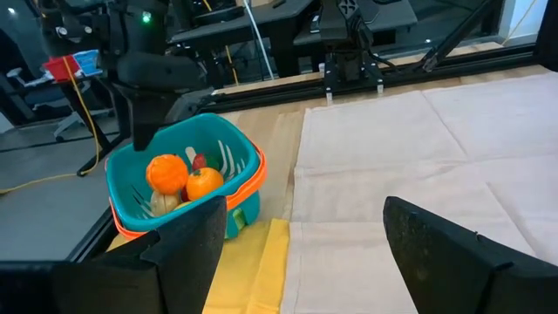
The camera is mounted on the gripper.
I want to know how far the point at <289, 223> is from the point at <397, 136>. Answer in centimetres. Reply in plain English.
The distance is about 23.1 cm.

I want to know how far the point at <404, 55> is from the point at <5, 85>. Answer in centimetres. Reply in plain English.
The distance is about 449.7 cm.

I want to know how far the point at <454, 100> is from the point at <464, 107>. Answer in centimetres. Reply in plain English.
The distance is about 3.0 cm.

